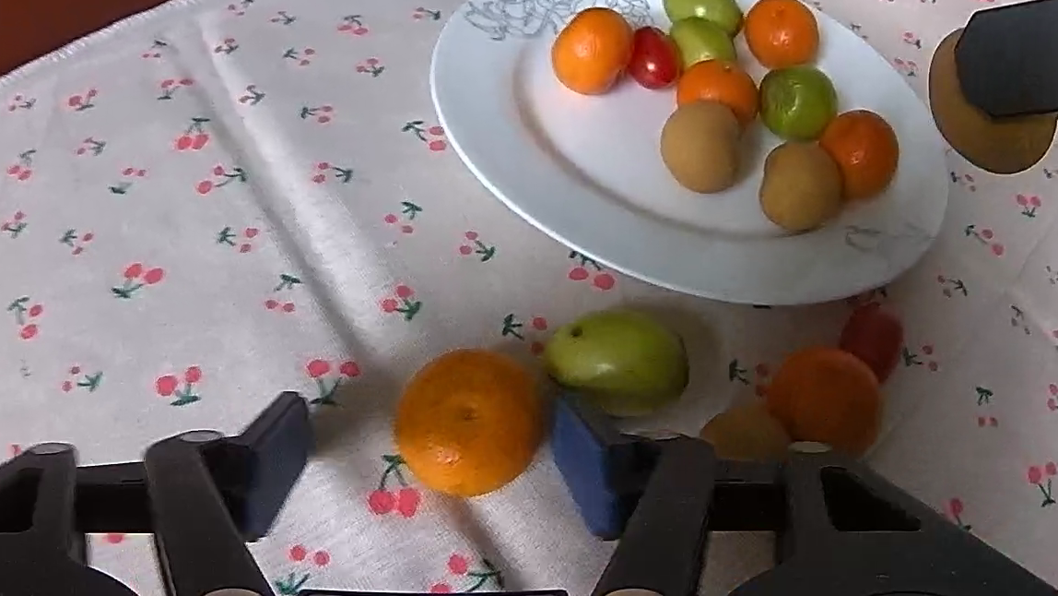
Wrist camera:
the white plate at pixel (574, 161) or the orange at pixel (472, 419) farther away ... white plate
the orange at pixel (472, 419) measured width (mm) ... 34
